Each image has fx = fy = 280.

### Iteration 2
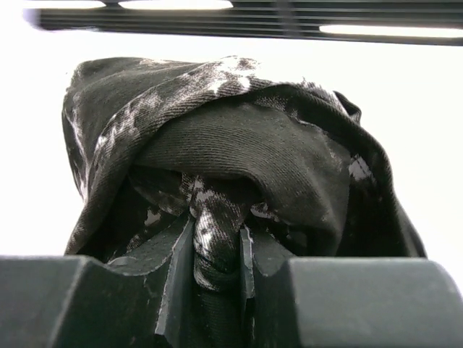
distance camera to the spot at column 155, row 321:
65 mm
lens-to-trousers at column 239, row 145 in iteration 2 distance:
117 mm

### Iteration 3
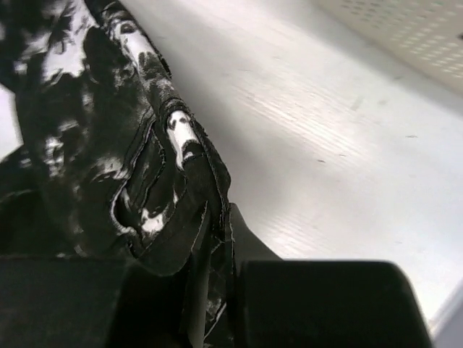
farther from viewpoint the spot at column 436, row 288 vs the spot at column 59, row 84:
the spot at column 436, row 288
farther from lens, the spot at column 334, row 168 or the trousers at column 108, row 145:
the spot at column 334, row 168
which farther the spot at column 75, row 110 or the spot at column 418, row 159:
the spot at column 418, row 159
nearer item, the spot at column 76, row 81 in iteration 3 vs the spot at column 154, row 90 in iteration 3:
the spot at column 154, row 90 in iteration 3

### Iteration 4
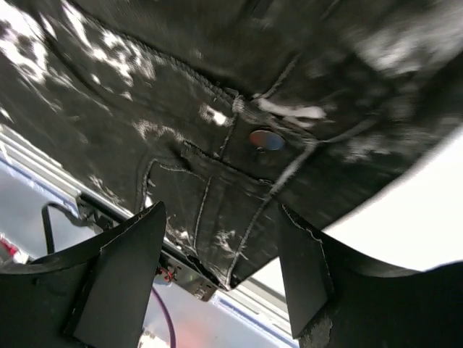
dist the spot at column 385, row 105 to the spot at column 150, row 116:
128 mm
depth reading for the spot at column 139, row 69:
148 mm

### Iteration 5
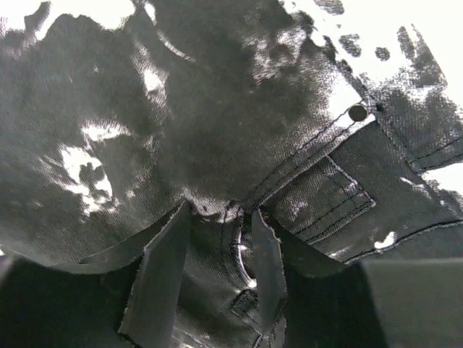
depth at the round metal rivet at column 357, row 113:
115 mm
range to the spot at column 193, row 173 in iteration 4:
199 mm
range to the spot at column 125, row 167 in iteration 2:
123 mm
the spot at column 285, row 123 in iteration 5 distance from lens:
121 mm
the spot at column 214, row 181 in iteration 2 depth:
116 mm
